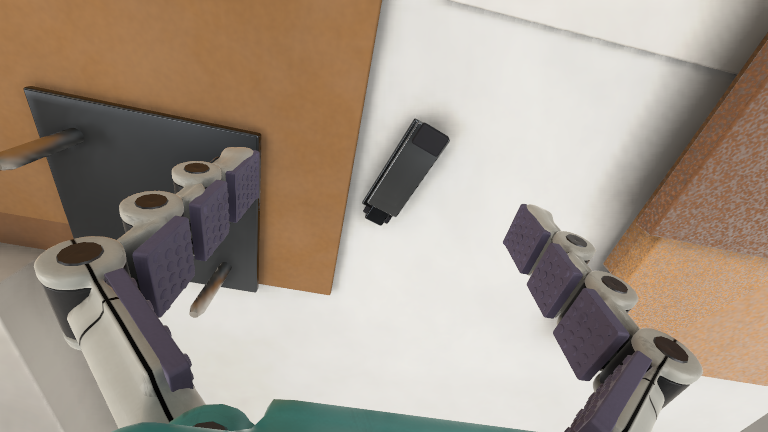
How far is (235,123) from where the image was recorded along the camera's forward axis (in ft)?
0.845

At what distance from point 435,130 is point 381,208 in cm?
8.1

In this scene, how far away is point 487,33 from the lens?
0.232 metres

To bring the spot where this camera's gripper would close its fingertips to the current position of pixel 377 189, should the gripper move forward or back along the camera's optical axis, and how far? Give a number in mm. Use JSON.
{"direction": "forward", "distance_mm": 128}

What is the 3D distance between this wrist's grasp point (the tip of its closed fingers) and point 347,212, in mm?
164

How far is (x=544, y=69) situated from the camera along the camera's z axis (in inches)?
9.58

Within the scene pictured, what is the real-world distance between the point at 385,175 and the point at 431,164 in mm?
38

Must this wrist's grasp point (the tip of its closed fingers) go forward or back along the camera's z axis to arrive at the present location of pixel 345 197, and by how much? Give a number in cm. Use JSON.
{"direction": "forward", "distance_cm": 14.0}

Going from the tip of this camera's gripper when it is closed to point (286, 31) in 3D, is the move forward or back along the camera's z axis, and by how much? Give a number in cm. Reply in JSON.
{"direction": "forward", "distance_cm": 7.5}

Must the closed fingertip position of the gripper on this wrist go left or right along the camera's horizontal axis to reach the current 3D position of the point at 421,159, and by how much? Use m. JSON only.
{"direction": "right", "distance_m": 0.027}

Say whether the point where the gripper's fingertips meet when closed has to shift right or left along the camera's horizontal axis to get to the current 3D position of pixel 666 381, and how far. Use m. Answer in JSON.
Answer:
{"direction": "right", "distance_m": 0.067}

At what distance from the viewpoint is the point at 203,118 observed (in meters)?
0.256

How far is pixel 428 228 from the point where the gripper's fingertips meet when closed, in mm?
173

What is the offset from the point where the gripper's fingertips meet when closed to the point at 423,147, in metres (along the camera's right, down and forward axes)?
(0.028, -0.045, 0.102)

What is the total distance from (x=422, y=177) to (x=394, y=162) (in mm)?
27

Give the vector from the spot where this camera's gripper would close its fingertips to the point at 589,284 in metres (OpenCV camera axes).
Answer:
(0.064, 0.030, -0.043)

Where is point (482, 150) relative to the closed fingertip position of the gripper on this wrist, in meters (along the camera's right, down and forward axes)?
(0.080, -0.047, 0.127)

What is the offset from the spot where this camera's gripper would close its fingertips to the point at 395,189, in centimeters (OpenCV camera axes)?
(0.7, -1.5, 12.8)

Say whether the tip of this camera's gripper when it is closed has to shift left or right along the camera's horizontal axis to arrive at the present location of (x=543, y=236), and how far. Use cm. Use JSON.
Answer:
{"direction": "right", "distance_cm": 6.0}

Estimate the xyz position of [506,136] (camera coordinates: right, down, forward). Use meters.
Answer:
(0.100, -0.065, 0.270)
